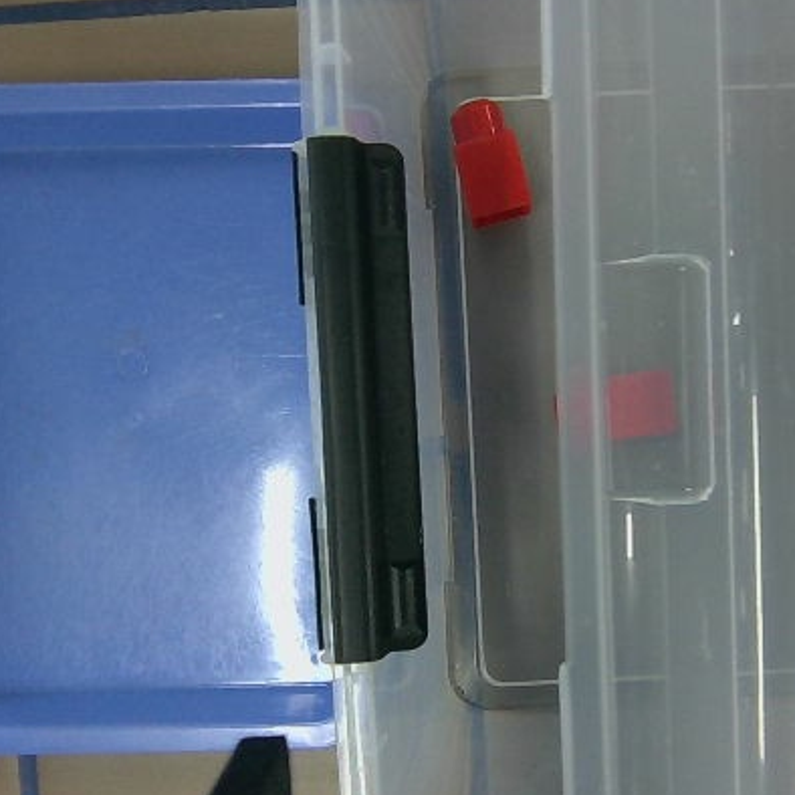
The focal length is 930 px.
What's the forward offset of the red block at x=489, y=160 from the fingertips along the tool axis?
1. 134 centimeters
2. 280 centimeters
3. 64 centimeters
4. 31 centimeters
4. 31 centimeters
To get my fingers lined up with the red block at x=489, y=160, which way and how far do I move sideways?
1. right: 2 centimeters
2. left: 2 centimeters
2. left: 2 centimeters
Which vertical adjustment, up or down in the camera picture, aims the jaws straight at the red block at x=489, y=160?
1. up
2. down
1. up
